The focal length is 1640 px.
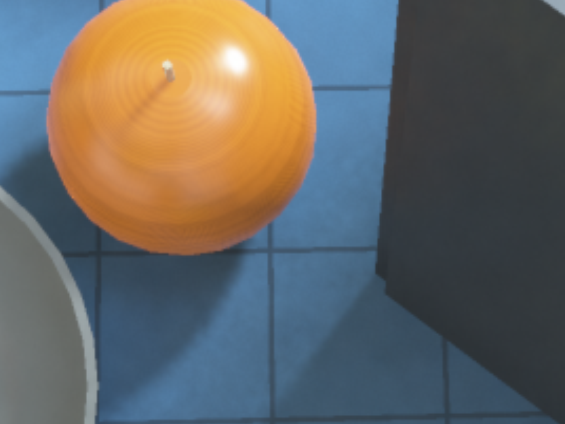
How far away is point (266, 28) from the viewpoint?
0.486 m

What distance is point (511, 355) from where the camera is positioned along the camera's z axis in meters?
0.477

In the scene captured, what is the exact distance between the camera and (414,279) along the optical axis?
48.0 centimetres

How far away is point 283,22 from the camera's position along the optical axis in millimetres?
550

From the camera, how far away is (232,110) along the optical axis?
1.530ft

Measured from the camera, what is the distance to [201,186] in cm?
46.8

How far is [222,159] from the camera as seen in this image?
1.529 ft

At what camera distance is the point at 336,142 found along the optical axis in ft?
1.764
